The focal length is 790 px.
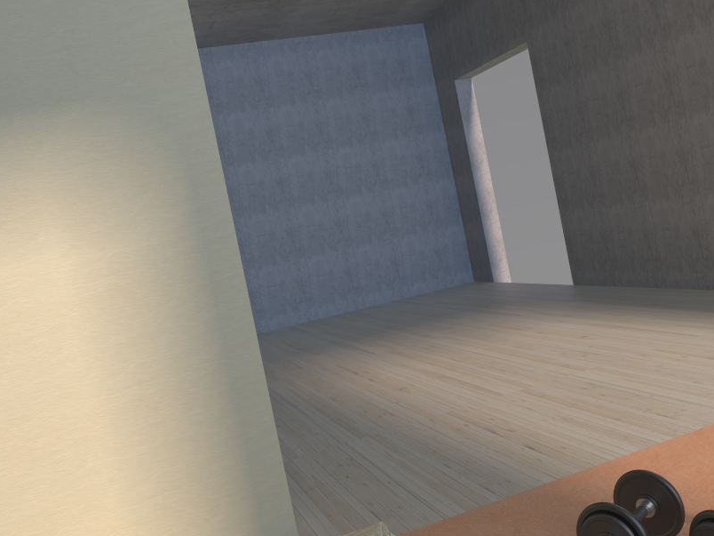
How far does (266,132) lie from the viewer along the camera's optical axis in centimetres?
765

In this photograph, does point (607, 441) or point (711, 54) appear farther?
point (711, 54)

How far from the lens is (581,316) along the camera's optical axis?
5.01 m

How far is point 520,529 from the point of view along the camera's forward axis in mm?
2125

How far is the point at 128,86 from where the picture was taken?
221cm

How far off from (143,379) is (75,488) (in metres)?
0.33

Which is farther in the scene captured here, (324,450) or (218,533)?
(324,450)

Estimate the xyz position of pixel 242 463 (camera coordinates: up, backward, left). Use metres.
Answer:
(-0.56, -2.31, 0.33)

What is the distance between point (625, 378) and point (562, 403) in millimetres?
370

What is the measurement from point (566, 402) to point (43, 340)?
6.65ft

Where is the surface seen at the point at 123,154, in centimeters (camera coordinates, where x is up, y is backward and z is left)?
(32, -221, 65)

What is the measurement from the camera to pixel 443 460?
9.28 ft

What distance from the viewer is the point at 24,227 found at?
7.01 ft

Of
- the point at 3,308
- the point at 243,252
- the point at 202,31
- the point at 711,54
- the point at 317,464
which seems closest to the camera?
the point at 3,308

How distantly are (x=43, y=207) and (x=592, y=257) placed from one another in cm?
484

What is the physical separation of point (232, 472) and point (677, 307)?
332 centimetres

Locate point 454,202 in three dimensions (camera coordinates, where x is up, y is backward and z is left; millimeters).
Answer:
(694, -8252, -1026)

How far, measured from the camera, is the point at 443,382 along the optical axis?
4.01m

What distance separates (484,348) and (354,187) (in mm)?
3586

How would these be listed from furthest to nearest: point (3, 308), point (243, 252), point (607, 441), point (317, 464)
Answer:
point (243, 252) → point (317, 464) → point (607, 441) → point (3, 308)

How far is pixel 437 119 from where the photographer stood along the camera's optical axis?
26.9 ft

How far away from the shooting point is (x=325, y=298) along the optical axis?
308 inches

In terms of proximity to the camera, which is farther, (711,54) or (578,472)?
(711,54)
